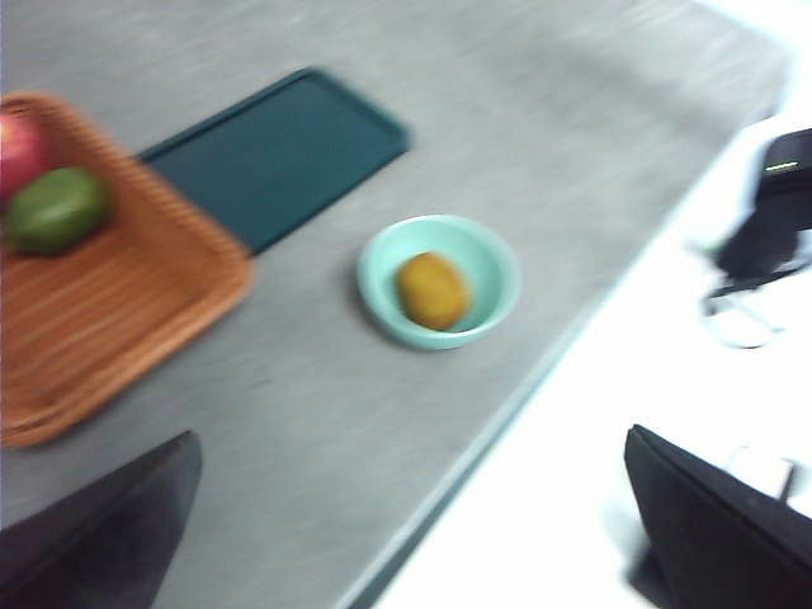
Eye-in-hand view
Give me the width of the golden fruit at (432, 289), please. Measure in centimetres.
5 cm.
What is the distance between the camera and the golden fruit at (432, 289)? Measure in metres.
0.46 m.
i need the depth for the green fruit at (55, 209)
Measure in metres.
0.43 m.
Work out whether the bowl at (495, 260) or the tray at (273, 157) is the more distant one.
The tray.
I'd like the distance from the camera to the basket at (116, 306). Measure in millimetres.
445 mm.
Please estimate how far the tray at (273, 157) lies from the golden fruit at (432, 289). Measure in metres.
0.23 m.
